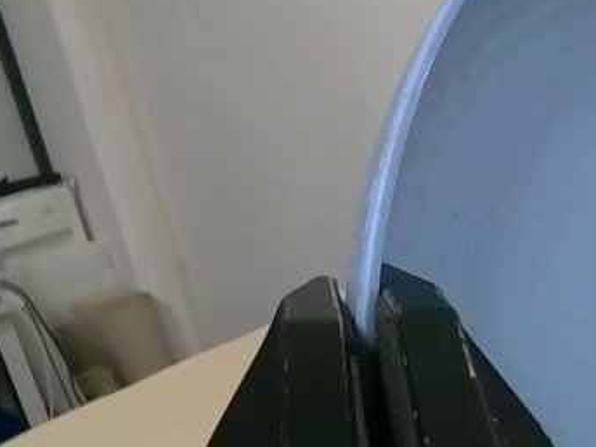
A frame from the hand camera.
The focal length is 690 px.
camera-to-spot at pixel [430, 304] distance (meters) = 0.078
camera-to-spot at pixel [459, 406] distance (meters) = 0.066
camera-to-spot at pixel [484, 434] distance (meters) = 0.064
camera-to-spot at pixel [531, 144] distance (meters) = 0.130
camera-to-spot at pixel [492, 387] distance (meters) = 0.069
